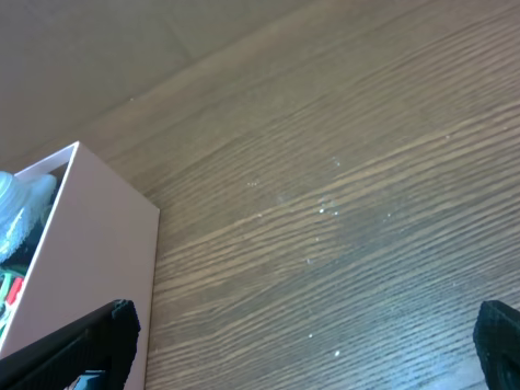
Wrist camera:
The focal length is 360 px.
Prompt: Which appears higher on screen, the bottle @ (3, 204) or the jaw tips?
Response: the bottle @ (3, 204)

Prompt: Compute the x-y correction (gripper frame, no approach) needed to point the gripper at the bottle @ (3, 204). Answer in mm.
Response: left: 209 and down: 39

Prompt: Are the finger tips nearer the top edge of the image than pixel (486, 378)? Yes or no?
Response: yes

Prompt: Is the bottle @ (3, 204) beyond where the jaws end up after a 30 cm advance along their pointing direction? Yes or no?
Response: no

